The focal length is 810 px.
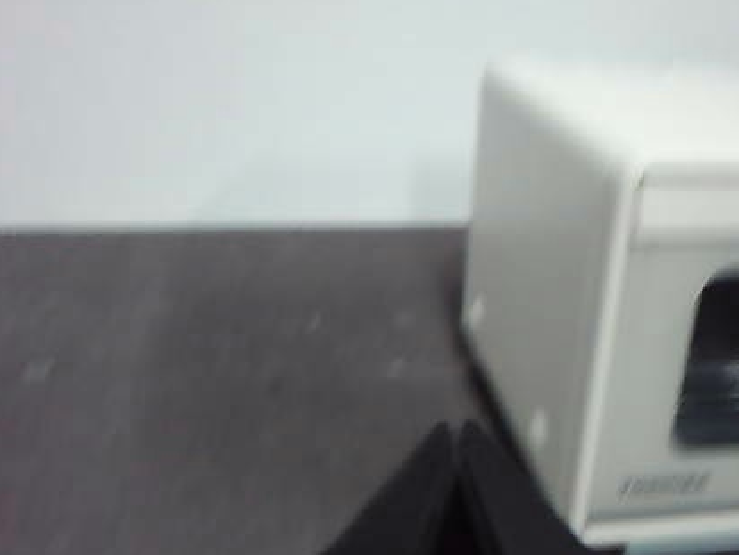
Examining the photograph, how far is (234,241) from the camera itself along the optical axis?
0.74m

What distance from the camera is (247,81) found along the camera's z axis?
2.350 ft

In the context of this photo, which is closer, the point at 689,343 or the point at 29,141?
the point at 689,343

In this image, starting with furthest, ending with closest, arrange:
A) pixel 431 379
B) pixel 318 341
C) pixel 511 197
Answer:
pixel 318 341 > pixel 431 379 > pixel 511 197

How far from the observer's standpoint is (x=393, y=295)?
2.121ft

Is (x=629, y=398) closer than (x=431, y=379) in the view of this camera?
Yes

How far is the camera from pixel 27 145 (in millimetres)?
728

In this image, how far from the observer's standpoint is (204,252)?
2.355 ft

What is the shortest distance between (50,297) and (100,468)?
0.22 m

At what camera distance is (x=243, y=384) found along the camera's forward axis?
52.4 cm

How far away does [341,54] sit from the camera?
71.1 centimetres

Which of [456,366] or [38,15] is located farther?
[38,15]

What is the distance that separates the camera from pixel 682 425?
1.094ft

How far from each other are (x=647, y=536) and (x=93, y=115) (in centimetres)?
57.1

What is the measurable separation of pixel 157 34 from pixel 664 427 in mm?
539

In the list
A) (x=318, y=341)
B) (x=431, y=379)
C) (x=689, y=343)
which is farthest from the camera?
(x=318, y=341)

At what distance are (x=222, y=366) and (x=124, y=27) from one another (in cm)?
31.9

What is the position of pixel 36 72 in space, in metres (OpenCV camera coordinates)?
(-0.273, -0.170, 0.701)

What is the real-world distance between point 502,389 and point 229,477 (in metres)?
0.15

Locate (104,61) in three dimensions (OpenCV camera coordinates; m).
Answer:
(-0.219, -0.181, 0.701)

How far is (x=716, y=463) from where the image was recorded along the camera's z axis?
345 mm

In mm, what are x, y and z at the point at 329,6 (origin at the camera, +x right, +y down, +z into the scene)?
(-34, -231, 692)

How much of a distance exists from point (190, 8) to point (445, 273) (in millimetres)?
306
